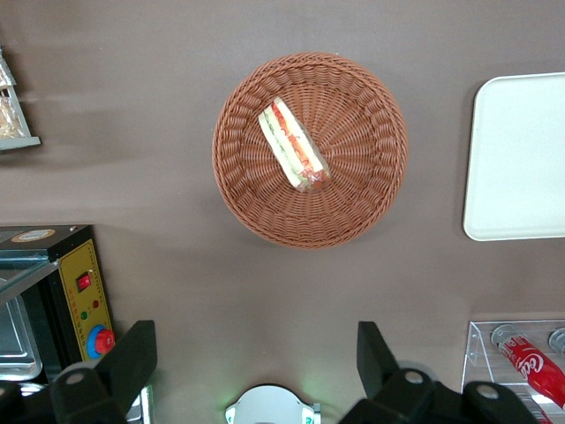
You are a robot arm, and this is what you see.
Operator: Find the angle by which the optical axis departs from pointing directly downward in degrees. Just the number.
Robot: 17
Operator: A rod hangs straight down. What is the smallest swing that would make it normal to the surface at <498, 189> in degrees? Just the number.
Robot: 0
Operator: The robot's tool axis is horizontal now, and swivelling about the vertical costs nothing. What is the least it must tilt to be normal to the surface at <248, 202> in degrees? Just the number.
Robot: 33
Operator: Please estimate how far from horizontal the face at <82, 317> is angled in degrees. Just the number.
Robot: 90
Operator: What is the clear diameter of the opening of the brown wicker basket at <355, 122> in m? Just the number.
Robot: 0.27
